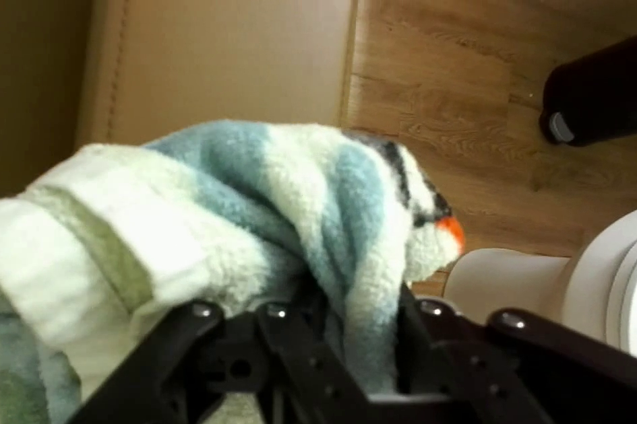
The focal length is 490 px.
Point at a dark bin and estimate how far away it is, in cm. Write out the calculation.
Position in the image: (615, 84)
Edges: (609, 46), (628, 135)
Apparent span = √((628 − 609)² + (135 − 46)²) = 91 px
Real span ≈ 19.2 cm
Distance from the camera = focal length × real span ÷ apparent span = 490 × 19.2 ÷ 91 = 103.4 cm
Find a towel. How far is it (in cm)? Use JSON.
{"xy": [231, 161], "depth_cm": 14.7}
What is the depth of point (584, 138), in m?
1.14
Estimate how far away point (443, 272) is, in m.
1.05
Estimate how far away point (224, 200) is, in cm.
14.7
